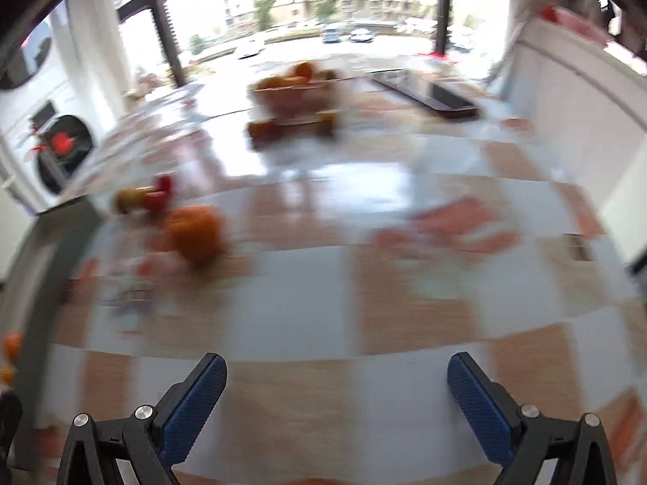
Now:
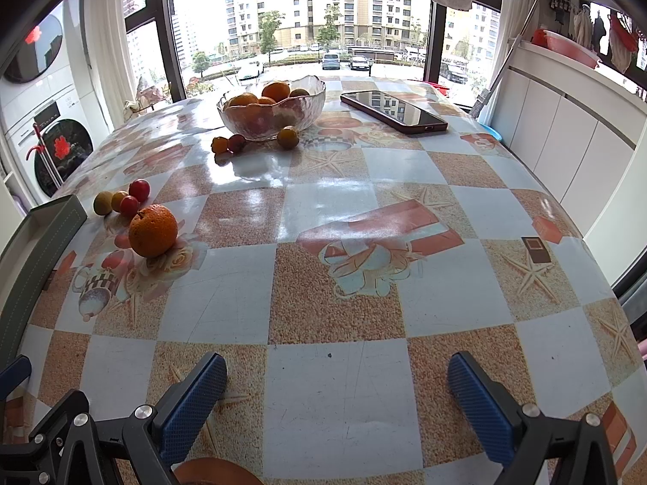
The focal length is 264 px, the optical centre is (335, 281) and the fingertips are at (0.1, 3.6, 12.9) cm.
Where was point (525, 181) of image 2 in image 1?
[561, 173]
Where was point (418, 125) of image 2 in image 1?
[453, 109]
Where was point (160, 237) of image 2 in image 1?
[208, 240]
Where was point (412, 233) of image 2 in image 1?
[472, 231]
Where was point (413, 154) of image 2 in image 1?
[456, 142]
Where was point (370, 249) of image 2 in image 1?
[436, 250]
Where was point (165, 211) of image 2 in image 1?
[210, 210]
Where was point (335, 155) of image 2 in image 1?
[378, 142]
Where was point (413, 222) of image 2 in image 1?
[471, 219]
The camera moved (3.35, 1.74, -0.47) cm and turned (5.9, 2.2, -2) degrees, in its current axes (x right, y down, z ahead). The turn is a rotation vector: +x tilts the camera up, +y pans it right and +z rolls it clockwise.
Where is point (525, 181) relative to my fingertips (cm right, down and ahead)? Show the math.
Same point in image 1: (561, 173)
Lens distortion: too large to triangulate
Estimated depth ≈ 20.2 cm
Right of the camera ≈ 19.2 cm
Down from the camera ≈ -10.1 cm
From the fingertips = (right, down, depth) − fingertips = (19.2, -10.1, 20.2) − (0.1, 3.6, 12.9) = (19.1, -13.7, 7.3) cm
Would the fingertips close on that exact spot? no
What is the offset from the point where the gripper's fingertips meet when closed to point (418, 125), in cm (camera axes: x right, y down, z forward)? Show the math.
Same point in image 1: (453, 109)
Lens distortion: too large to triangulate
Estimated depth ≈ 25.1 cm
Right of the camera ≈ 9.4 cm
Down from the camera ≈ -17.7 cm
From the fingertips = (right, down, depth) − fingertips = (9.4, -17.7, 25.1) − (0.1, 3.6, 12.9) = (9.3, -21.3, 12.2) cm
Would the fingertips close on that exact spot? no
